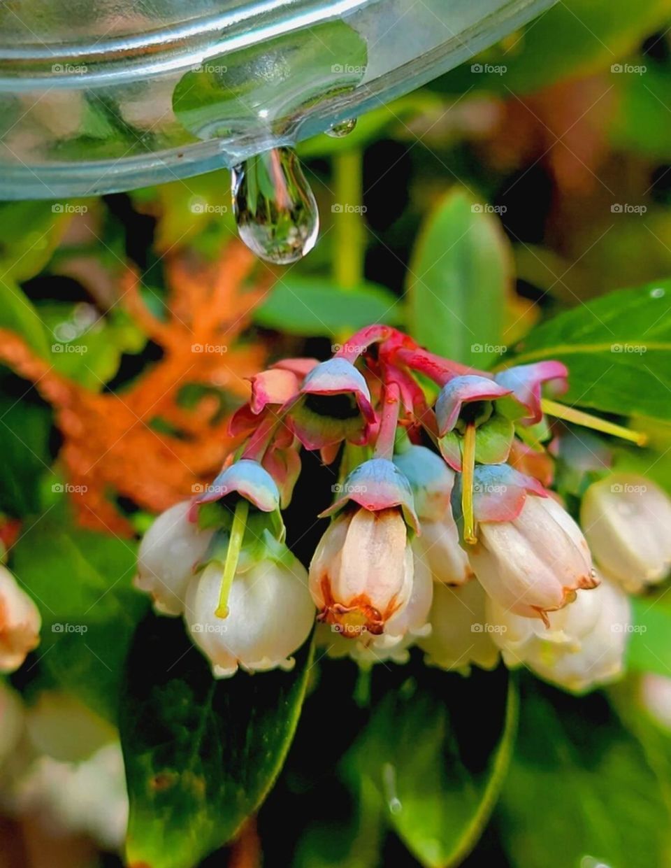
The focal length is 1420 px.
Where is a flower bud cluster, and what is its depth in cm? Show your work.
Position in the image: (410, 526)
Edges: (159, 517), (670, 535)
Span in pixels = sqrt((670 - 159)^2 + (535 - 517)^2) = 511 px
True span: about 2.7 cm
Distance = focal length * true span / span in pixels = 1420 * 2.7 / 511 = 7.5 cm
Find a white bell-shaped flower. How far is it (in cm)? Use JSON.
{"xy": [569, 638], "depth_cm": 7.9}
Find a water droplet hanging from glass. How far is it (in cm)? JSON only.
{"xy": [275, 206], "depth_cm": 8.3}
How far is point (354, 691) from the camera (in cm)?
9.2
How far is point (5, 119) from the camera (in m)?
0.09
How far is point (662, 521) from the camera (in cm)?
8.3
